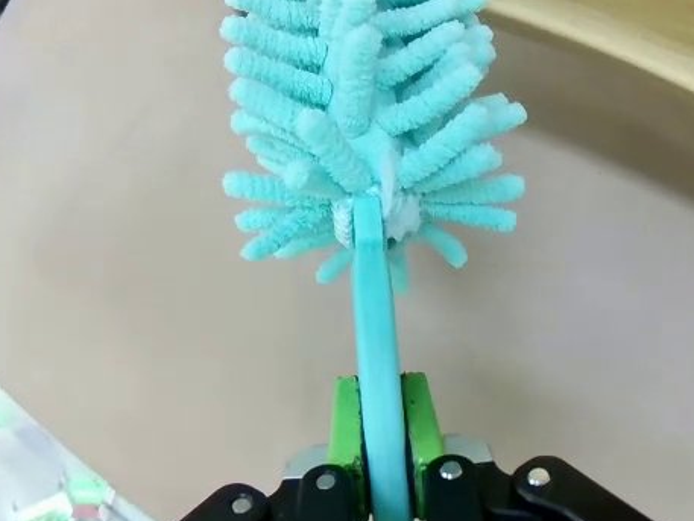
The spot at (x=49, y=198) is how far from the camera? 44.9 centimeters
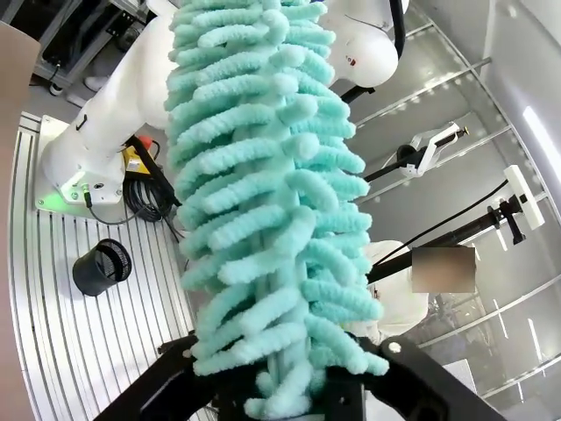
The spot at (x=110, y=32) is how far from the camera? 120.0 centimeters
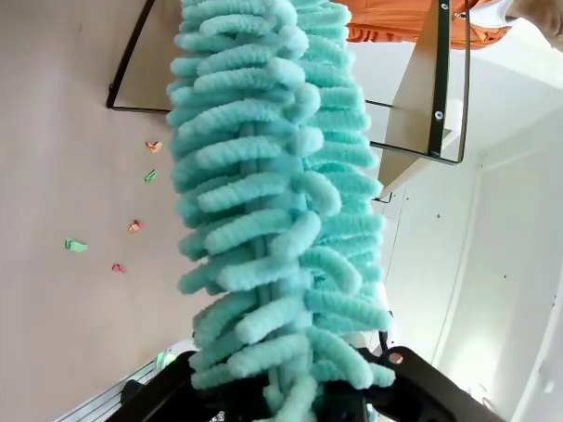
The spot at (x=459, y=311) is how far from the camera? 306.7 centimeters
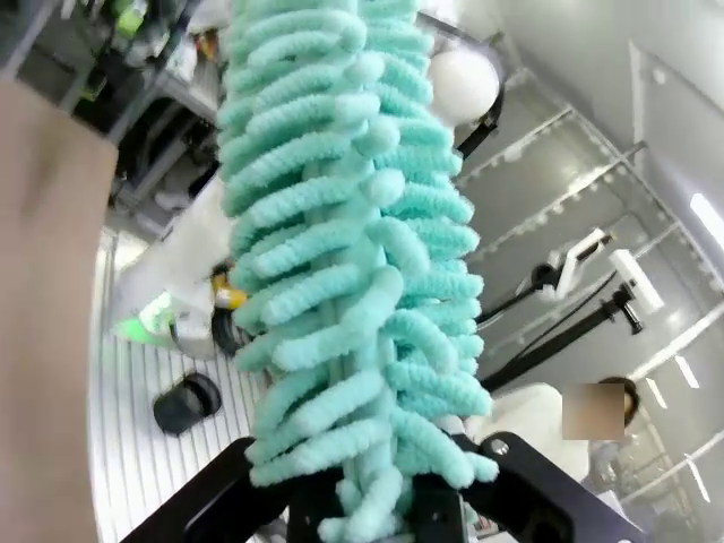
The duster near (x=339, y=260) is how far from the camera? 8.9 centimeters
